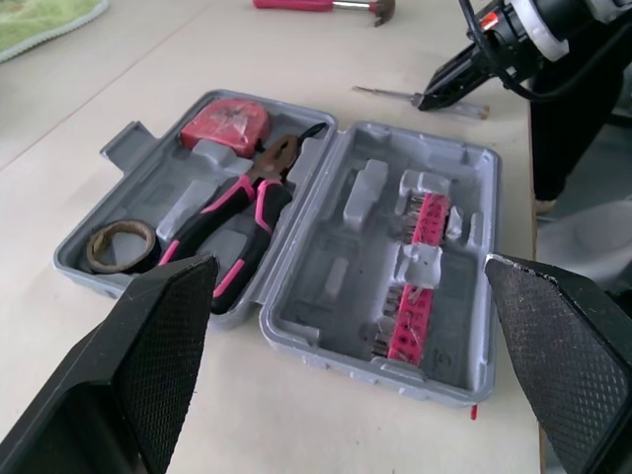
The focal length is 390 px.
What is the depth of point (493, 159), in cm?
28.7
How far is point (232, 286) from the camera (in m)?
0.214
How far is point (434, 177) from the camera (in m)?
0.276
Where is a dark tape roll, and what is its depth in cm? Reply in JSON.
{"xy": [121, 244], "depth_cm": 24.3}
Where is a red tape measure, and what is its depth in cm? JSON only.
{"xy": [229, 125], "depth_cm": 30.2}
